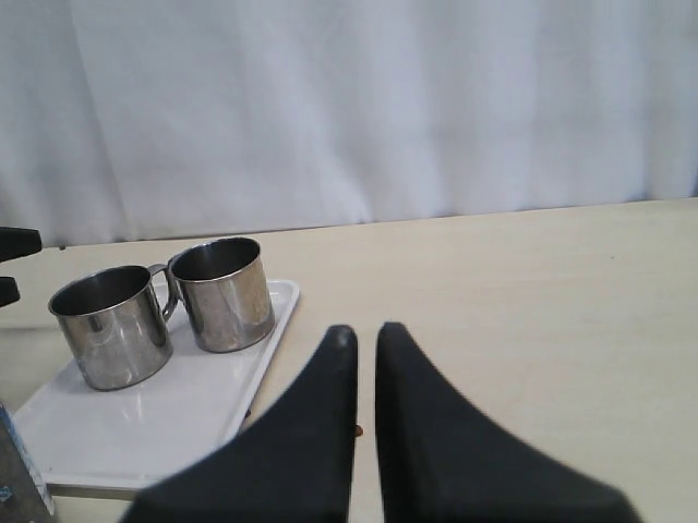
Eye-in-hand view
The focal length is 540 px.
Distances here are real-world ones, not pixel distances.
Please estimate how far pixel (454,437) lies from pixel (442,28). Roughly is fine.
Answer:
It comes to 63 cm.
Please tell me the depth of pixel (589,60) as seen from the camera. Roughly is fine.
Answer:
63 cm or so.
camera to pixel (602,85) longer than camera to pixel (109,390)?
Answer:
yes
